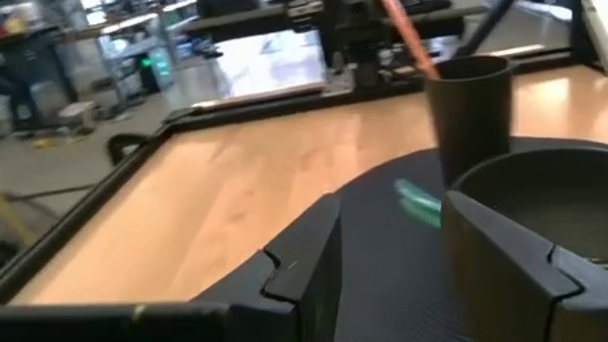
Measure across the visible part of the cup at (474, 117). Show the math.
True span ≈ 6.3 cm
Endpoints: (434, 126), (510, 110)
Apparent span = √((510 - 434)² + (126 - 110)²) = 78 px
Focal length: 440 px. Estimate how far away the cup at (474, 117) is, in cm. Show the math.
Depth = focal length × true span / apparent span = 440 × 6.3 / 78 = 35.5 cm
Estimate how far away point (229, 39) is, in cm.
120.4
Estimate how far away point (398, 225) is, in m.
0.403
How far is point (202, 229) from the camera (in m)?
0.462
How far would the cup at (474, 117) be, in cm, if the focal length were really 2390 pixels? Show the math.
Depth = focal length × true span / apparent span = 2390 × 6.3 / 78 = 193.0 cm
